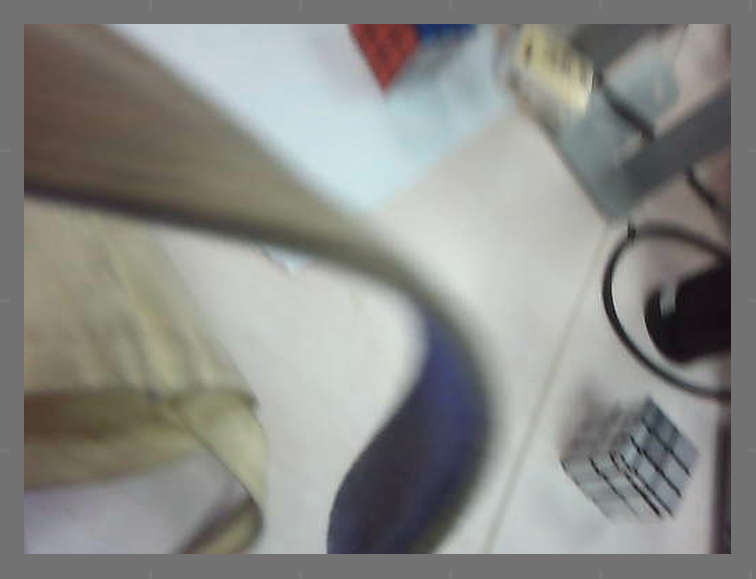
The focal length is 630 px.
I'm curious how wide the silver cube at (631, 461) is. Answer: roughly 3.2 in
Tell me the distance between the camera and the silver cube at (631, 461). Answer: roughly 16.8 in
